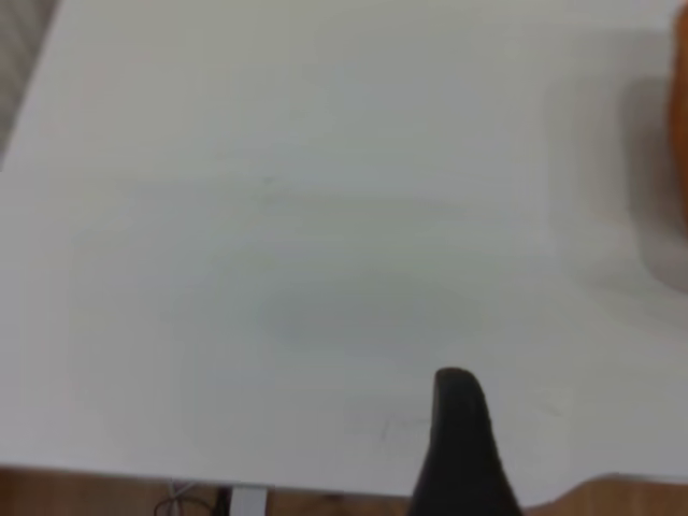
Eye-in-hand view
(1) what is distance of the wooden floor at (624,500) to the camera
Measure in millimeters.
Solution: 948 mm.
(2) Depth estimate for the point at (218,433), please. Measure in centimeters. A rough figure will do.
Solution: 41 cm.
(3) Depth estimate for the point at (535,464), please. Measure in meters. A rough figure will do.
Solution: 0.41 m.
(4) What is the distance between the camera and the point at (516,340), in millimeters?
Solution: 447 mm.
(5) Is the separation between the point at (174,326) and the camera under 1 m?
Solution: Yes.
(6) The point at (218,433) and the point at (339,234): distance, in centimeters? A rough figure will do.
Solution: 16 cm.
